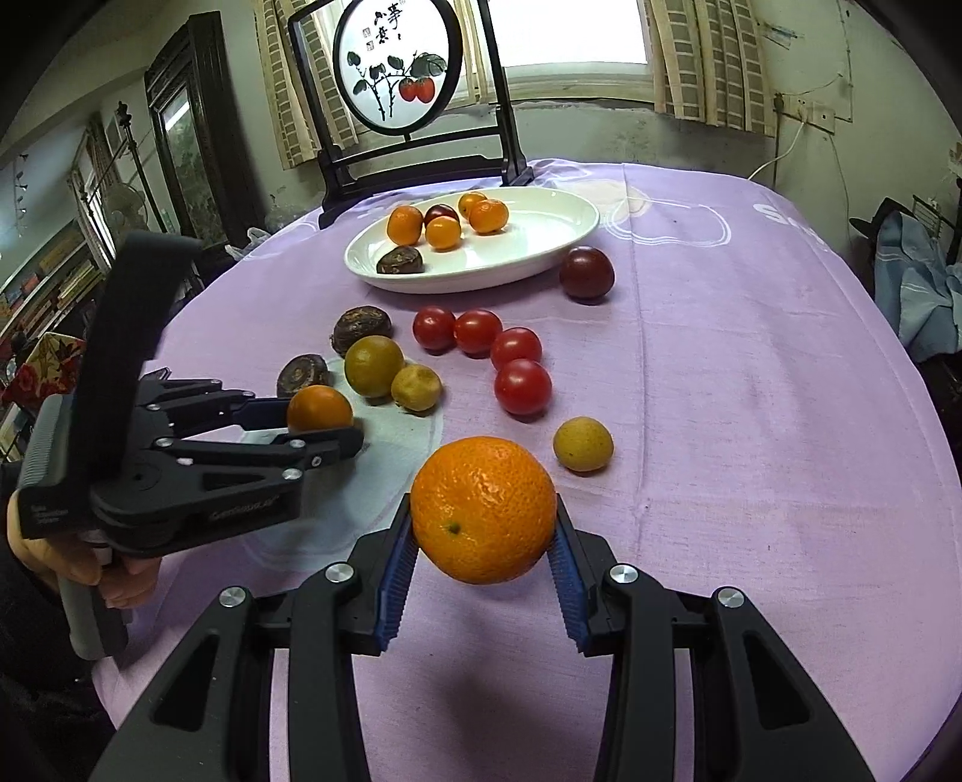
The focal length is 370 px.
**Question:** What gripper opening do I need for the smooth orange fruit near [482, 498], in cm? Leave out the unit.
**Answer:** 4

**Question:** Tell me if the small yellow fruit near [582, 441] would slide into a 4 cm opening without touching the sides. Return a boolean.
**Answer:** true

**Question:** How much distance separates the camera from the small yellow fruit near [582, 441], in cm? Leave out the unit.
**Answer:** 16

**Question:** If you measured from the camera, would the dark red fruit near [586, 270] or the white plate be closer?
**Answer:** dark red fruit

